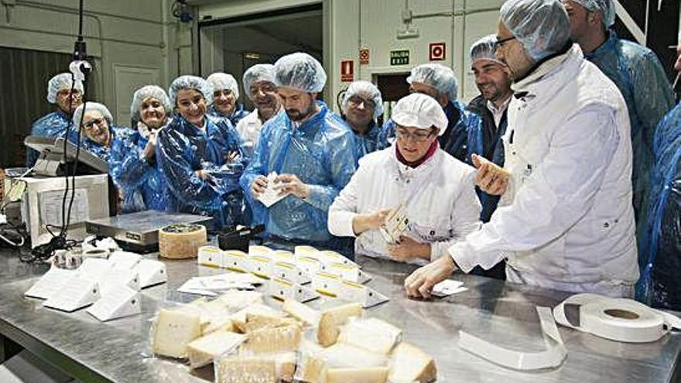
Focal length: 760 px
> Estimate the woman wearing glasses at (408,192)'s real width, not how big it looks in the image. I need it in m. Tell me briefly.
Something like 0.45 m.
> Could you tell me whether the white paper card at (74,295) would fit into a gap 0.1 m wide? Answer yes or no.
Yes.
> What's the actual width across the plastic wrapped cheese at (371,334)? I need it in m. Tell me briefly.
0.08 m wide.
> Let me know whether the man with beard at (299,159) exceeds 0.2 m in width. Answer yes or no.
Yes.
